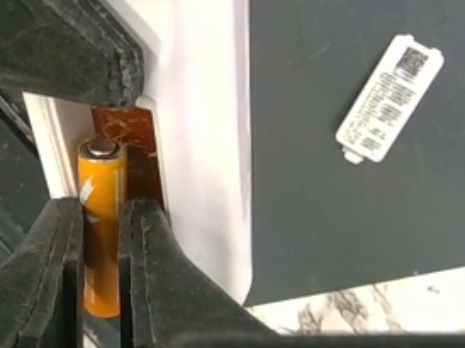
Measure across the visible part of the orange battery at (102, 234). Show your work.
True span ≈ 3.7 cm
Edge pixels: (102, 138), (102, 316)
Span in the image = 316 - 138 = 178 px
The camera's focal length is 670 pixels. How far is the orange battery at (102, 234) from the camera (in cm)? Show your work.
Depth = focal length * true span / span in the image = 670 * 3.7 / 178 = 13.9 cm
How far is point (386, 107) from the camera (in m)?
0.306
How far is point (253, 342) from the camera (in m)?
0.034
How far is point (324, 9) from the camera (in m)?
0.305
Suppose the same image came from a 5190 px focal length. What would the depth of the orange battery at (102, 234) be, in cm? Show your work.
Depth = focal length * true span / span in the image = 5190 * 3.7 / 178 = 107.9 cm
